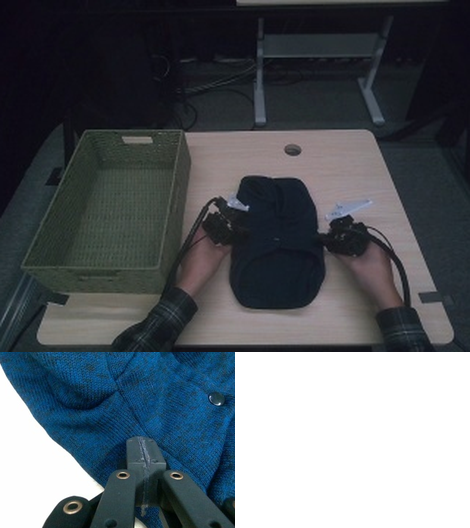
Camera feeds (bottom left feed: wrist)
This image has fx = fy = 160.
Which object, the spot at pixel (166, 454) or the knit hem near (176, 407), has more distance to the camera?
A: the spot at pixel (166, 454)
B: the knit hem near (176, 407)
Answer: B: the knit hem near (176, 407)
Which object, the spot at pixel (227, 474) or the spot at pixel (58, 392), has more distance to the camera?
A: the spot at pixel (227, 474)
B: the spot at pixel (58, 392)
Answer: B: the spot at pixel (58, 392)
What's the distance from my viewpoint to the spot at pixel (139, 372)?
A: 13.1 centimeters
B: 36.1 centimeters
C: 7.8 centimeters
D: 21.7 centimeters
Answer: A: 13.1 centimeters
